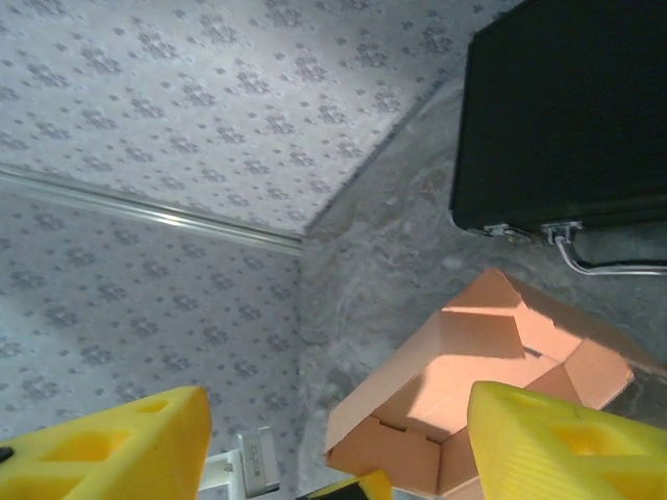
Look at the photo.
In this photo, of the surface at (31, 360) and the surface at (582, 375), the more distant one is the surface at (31, 360).
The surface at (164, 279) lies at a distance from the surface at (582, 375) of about 0.73 m.
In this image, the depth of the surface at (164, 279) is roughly 0.79 m.
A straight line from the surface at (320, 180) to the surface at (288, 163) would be 0.08 m long.
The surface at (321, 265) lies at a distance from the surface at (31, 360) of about 0.50 m.
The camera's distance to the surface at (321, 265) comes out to 0.80 m.
